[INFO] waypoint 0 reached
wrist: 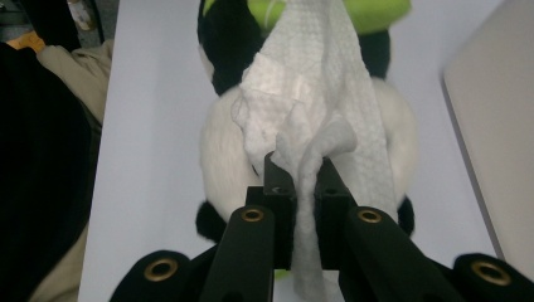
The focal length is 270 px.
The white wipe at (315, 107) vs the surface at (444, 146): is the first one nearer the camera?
yes
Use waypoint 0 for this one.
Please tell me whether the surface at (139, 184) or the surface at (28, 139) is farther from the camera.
surface at (28, 139)
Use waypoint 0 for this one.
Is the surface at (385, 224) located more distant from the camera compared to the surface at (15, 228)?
no
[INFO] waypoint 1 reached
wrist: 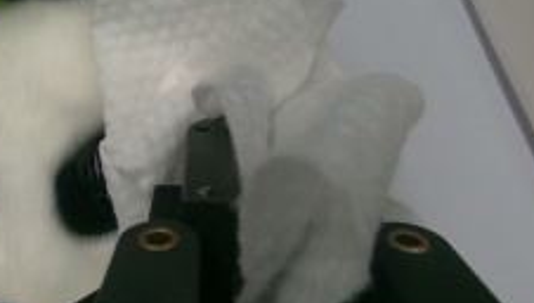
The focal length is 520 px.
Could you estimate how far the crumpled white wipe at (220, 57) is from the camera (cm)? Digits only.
10
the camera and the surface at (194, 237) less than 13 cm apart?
yes
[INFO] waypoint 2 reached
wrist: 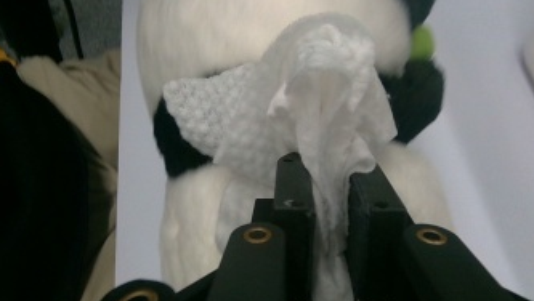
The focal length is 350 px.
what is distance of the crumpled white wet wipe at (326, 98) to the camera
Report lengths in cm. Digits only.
8
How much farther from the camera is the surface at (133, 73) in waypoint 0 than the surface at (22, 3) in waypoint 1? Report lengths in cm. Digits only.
15
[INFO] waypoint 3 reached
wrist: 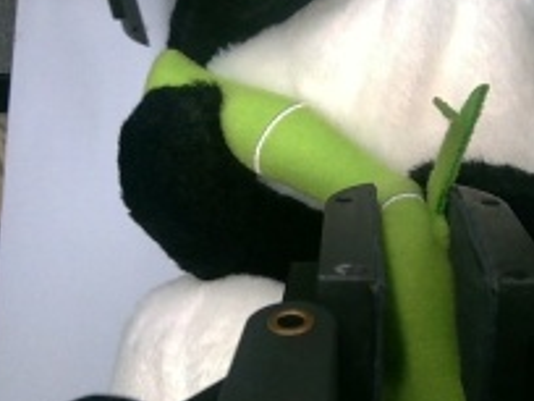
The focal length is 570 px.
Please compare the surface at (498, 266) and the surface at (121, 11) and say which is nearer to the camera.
surface at (498, 266)
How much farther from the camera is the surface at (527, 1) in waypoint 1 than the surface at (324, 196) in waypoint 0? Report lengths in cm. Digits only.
16
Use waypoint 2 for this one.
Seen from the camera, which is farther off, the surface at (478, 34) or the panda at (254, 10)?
surface at (478, 34)
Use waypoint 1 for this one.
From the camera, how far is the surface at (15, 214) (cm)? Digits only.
10
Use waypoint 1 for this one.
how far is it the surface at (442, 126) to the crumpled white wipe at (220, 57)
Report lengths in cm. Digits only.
18
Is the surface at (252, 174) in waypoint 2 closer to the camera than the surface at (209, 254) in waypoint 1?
no
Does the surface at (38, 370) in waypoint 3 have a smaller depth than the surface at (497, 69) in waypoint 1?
no
